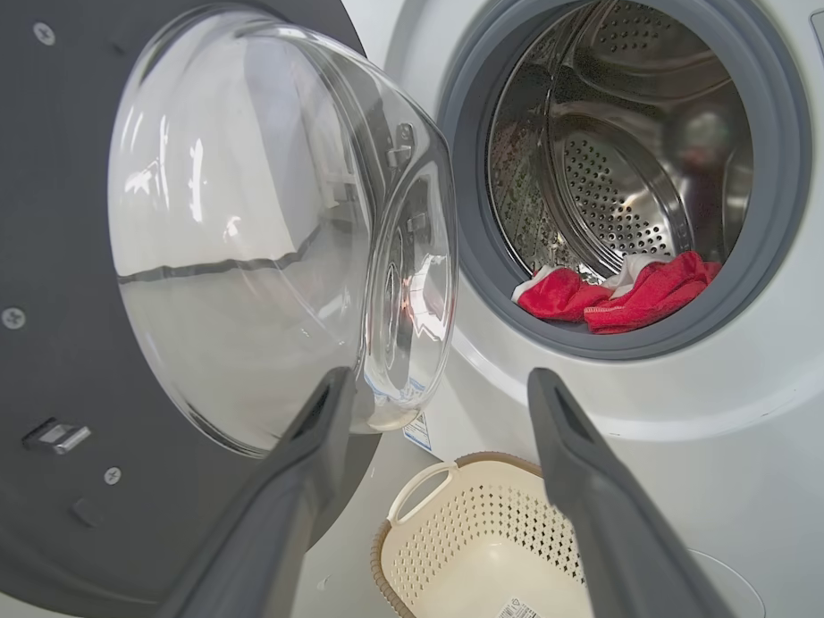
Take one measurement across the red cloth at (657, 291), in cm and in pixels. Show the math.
True span ≈ 12.3 cm
Edge pixels: (595, 333), (702, 261)
Span in the image = √((702 − 595)² + (333 − 261)²) = 129 px
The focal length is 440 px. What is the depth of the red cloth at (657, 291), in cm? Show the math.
Distance = focal length × true span ÷ span in the image = 440 × 12.3 ÷ 129 = 42.0 cm
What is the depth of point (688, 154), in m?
0.609
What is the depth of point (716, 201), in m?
0.604
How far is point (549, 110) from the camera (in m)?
0.672
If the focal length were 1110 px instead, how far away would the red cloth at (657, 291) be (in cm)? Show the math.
Distance = focal length × true span ÷ span in the image = 1110 × 12.3 ÷ 129 = 105.8 cm
